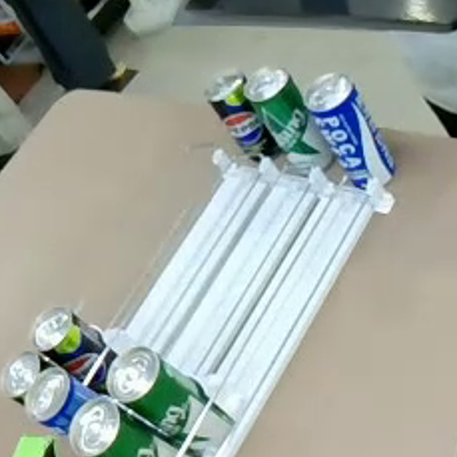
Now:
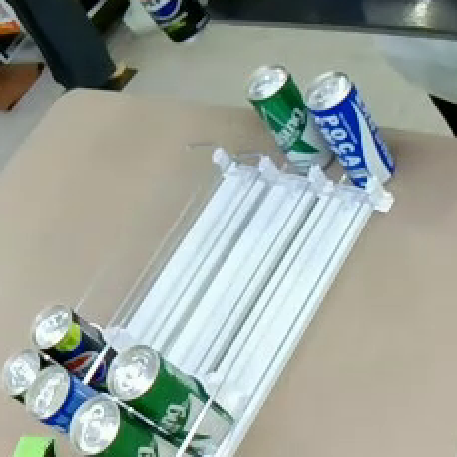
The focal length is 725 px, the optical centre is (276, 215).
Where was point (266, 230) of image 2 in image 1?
[266, 232]
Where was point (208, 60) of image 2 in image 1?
[209, 62]
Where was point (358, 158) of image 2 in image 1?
[358, 160]
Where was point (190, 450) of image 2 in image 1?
[190, 451]
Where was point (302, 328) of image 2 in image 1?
[302, 329]
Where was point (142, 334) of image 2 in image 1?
[142, 335]
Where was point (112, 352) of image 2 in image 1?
[112, 353]
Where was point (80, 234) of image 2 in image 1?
[80, 235]
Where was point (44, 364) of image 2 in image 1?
[44, 365]
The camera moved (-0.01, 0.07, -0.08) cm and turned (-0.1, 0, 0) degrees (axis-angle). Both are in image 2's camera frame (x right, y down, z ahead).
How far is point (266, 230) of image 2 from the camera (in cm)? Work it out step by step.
Same point in image 1: (266, 232)
Lens distortion: small
Without the rotation = (266, 232) rotated by (0.1, 0, 0) degrees = (266, 231)
Shift in y = 231 - 230 = 1 px, too small to triangulate
Estimated depth ≈ 80.0 cm
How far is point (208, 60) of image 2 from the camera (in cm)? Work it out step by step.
Same point in image 1: (209, 62)
Lens distortion: small
Without the rotation = (209, 62) rotated by (0.1, 0, 0) degrees = (209, 61)
Shift in x = 209 - 208 = 1 px, too small to triangulate
Estimated depth ≈ 275.4 cm
